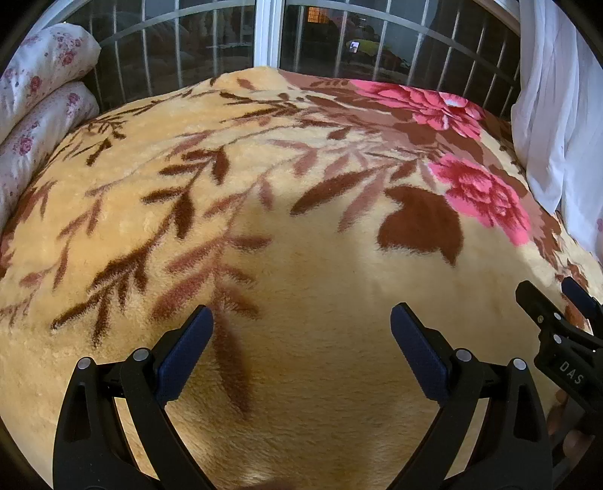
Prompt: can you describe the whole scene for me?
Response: a fuzzy yellow-tan blanket with brown leaves and pink flowers is spread over a bed-like surface, with black gripper jaws in front of it. floral pillows or bedding are stacked at the left, and a white curtain hangs at the right. behind it all is a dark window with bars.

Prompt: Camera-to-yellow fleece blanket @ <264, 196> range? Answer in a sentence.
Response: The distance between the camera and the yellow fleece blanket @ <264, 196> comes out to 18.7 centimetres.

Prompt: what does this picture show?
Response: it shows a gripper's view of a plush floral blanket laid out in front of a barred window, with floral bedding on one side and a white curtain on the other.

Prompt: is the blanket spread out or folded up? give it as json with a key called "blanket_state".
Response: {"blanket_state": "spread out"}

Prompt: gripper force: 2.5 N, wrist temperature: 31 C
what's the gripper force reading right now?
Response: the gripper force reads 2.5 N.

